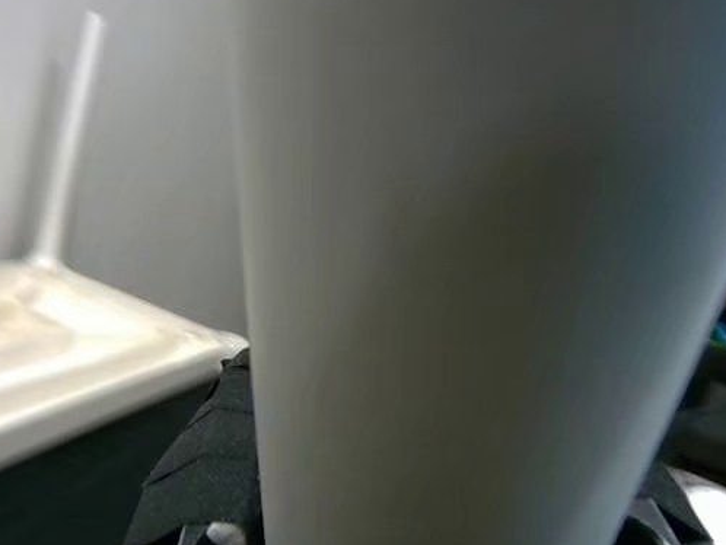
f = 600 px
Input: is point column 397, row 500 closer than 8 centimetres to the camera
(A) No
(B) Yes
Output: B
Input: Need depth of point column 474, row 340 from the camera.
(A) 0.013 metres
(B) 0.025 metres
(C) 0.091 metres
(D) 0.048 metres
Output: D
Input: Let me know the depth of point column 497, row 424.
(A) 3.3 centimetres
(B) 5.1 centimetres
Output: B
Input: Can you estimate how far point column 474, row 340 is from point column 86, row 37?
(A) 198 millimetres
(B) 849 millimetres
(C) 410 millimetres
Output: B
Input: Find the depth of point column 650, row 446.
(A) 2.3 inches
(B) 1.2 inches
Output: A
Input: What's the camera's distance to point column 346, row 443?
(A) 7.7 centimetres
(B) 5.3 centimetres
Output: B
